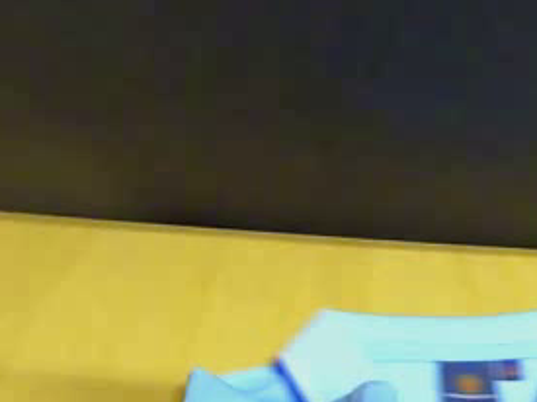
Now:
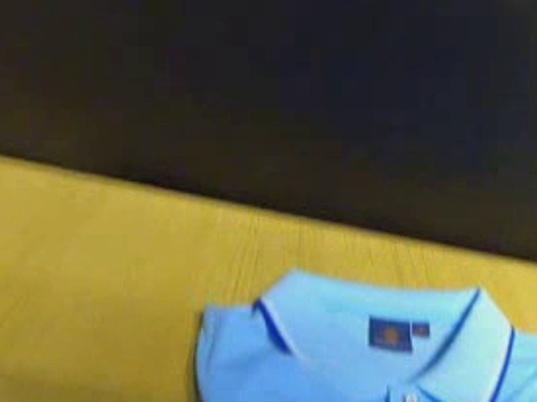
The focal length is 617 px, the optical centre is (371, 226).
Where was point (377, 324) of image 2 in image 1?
[448, 372]
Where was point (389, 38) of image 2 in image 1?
out of view
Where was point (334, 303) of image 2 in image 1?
[384, 349]
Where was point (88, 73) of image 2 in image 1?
[22, 82]
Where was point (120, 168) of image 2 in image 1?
[94, 199]
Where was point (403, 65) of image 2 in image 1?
[429, 3]
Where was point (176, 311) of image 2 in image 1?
[167, 385]
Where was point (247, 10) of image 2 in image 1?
out of view
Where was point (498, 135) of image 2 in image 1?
out of view
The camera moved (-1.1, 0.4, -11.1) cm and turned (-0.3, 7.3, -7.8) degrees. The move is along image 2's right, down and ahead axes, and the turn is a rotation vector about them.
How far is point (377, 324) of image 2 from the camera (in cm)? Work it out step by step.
Match in image 1: (448, 372)
Lens distortion: too large to triangulate
Depth ≈ 38.8 cm
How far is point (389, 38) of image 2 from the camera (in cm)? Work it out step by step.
Match in image 1: out of view, so can't triangulate
Depth ≈ 33.6 cm
